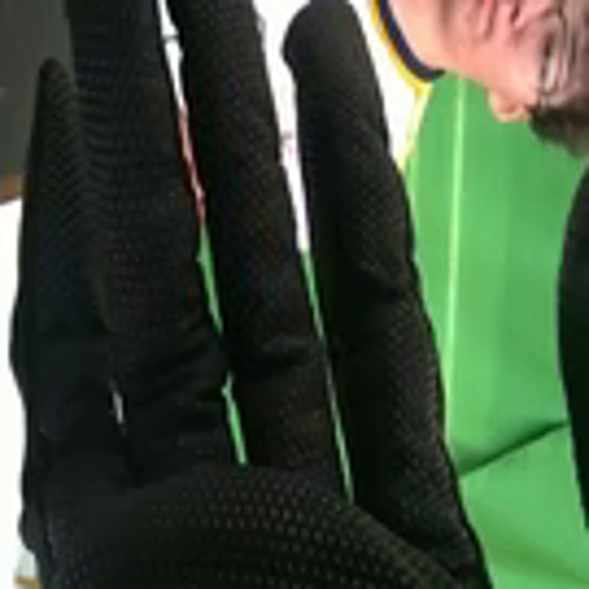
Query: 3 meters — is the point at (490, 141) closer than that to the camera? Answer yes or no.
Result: yes
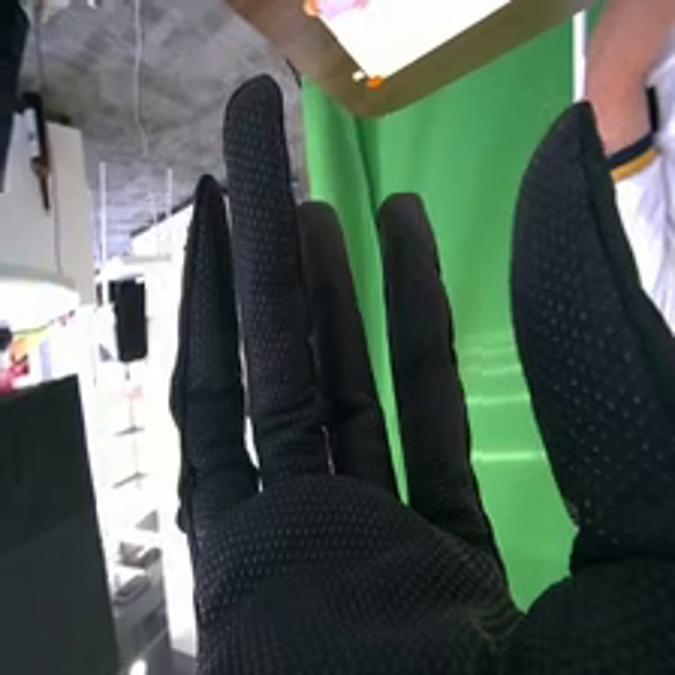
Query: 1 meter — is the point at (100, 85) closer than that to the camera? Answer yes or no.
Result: no
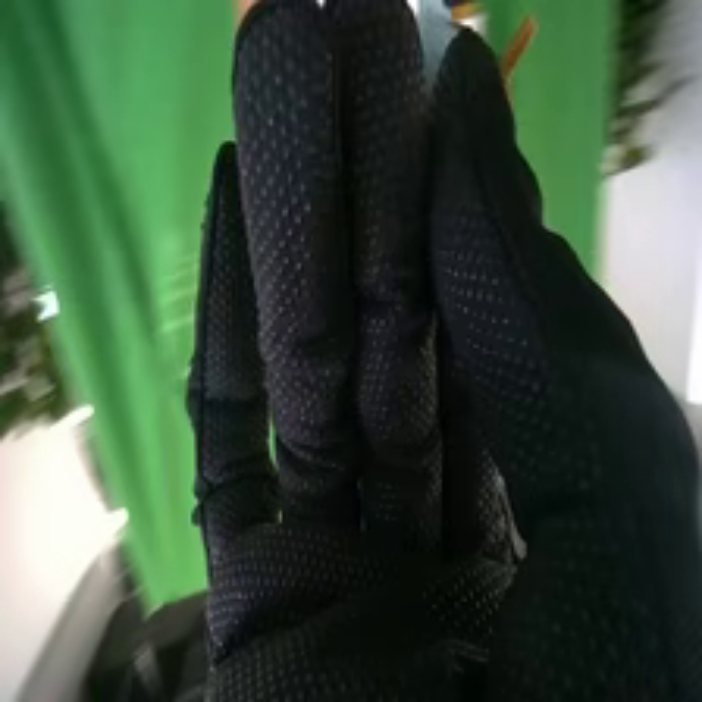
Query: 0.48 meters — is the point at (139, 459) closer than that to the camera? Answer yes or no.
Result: no
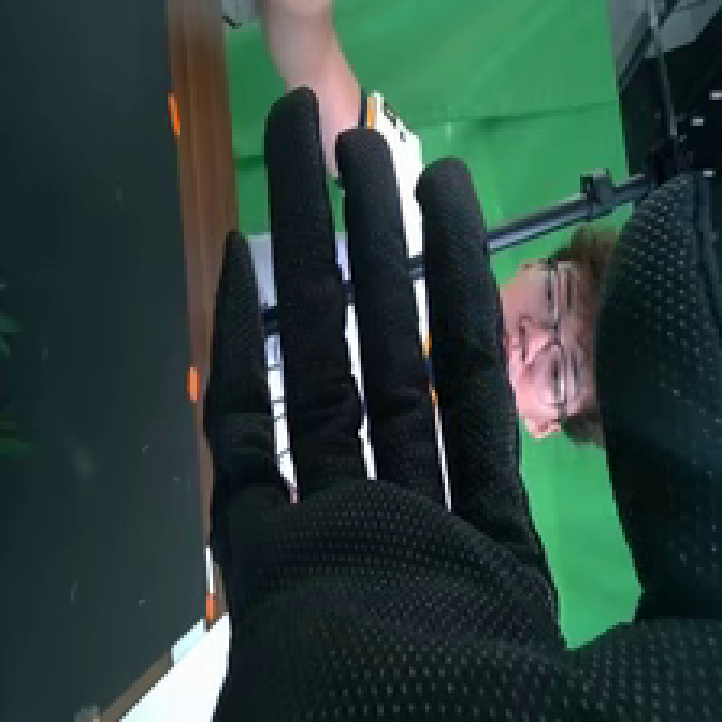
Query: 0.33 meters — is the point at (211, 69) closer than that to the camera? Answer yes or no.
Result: no
